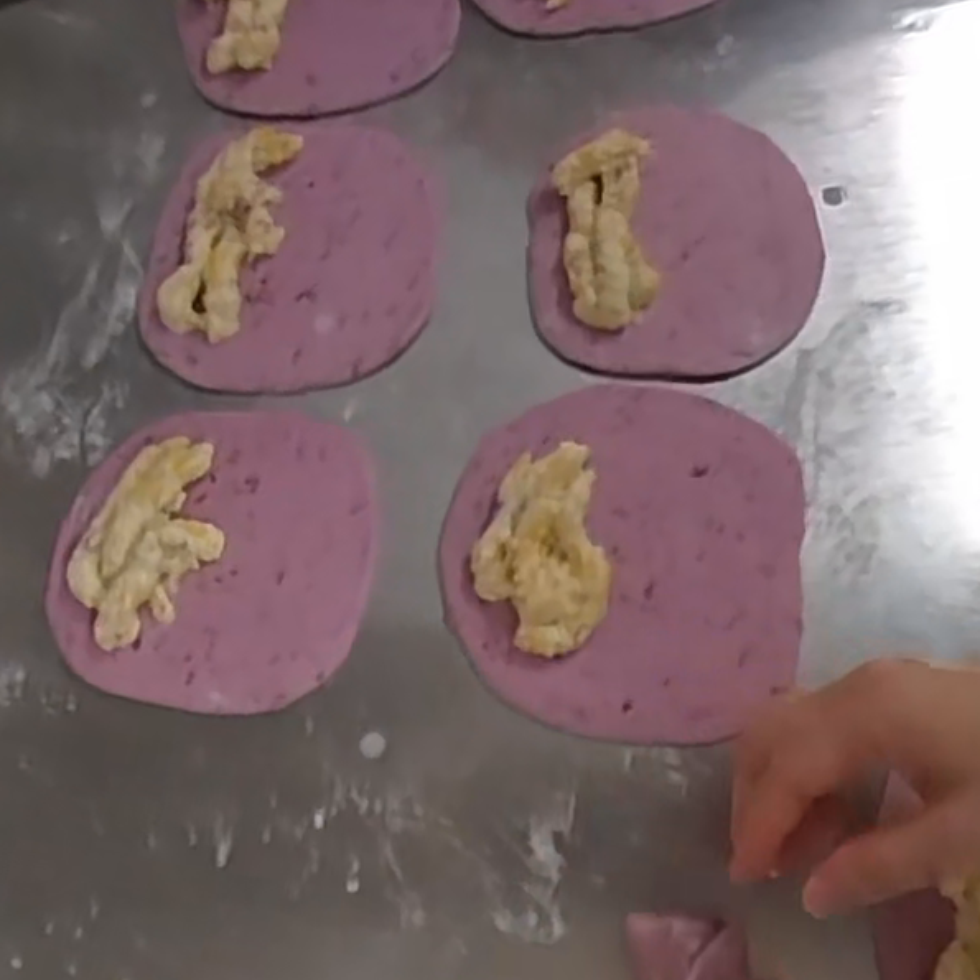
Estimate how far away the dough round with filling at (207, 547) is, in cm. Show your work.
Endpoints: (50, 563), (375, 563)
Actual size ≈ 13.4 cm
Size in the image = 375 - 50 = 325 px
Focal length ≈ 1100 px
Distance from the camera = focal length * actual size / size in the image = 1100 * 13.4 / 325 = 45.4 cm
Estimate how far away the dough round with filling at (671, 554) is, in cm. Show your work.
Endpoints: (439, 564), (801, 564)
Actual size ≈ 14.7 cm
Size in the image = 801 - 439 = 362 px
Distance from the camera = focal length * actual size / size in the image = 1100 * 14.7 / 362 = 44.7 cm
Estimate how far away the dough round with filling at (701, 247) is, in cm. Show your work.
Endpoints: (527, 247), (825, 248)
Actual size ≈ 13.4 cm
Size in the image = sqrt((825 - 527)^2 + (248 - 247)^2) = 298 px
Distance from the camera = focal length * actual size / size in the image = 1100 * 13.4 / 298 = 49.5 cm
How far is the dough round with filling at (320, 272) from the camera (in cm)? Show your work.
Endpoints: (148, 262), (436, 262)
Actual size ≈ 13.3 cm
Size in the image = 436 - 148 = 288 px
Distance from the camera = focal length * actual size / size in the image = 1100 * 13.3 / 288 = 50.8 cm
